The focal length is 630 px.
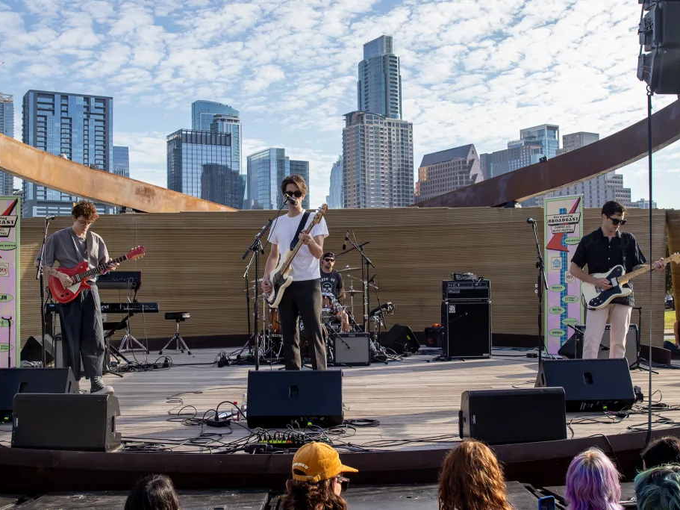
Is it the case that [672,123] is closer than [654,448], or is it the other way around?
[654,448]

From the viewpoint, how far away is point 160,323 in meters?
10.5

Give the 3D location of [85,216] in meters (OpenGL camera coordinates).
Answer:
(-2.20, 0.34, -5.48)

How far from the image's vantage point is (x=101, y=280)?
8.47 metres

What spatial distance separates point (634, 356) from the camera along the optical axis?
724 centimetres

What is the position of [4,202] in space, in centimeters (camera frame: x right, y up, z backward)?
(-421, 66, -795)

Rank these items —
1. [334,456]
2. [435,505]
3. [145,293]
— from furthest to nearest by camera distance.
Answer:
1. [145,293]
2. [435,505]
3. [334,456]

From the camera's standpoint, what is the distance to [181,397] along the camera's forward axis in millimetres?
5796

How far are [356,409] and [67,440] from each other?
2.21 meters

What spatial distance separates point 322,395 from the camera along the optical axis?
430cm

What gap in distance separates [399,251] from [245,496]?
7.29 metres

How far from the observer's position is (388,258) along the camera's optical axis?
10.5m

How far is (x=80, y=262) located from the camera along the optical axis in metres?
5.60

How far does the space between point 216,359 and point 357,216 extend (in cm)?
342

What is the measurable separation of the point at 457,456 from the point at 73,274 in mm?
4214

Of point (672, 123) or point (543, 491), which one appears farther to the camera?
point (672, 123)

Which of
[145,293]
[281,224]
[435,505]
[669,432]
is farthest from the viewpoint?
[145,293]

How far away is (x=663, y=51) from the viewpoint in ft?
10.3

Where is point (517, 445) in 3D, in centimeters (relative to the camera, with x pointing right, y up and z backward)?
(107, -115, -381)

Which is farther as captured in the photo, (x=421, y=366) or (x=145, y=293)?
(x=145, y=293)

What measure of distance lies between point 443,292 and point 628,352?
2442 millimetres

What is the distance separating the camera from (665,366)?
7708 mm

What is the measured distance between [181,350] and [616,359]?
704cm
